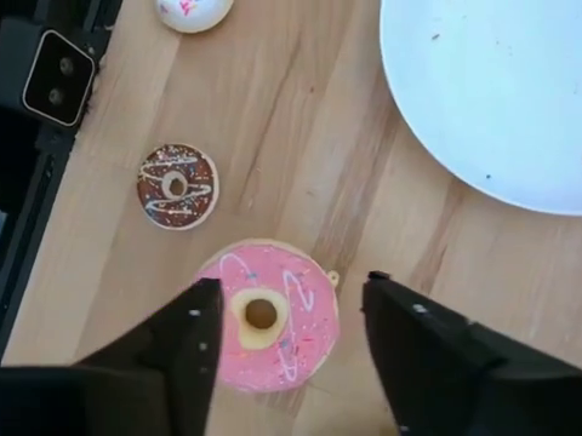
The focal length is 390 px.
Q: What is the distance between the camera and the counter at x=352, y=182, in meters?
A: The counter at x=352, y=182 sits about 0.230m away.
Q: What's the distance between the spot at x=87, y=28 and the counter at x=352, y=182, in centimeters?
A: Looks like 18.4cm.
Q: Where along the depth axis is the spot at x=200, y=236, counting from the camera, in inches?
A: 9.1in.
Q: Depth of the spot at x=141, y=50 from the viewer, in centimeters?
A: 23.3cm or so.
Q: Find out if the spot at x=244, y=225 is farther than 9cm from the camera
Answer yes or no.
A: Yes.
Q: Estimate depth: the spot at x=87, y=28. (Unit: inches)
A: 9.0in or so.
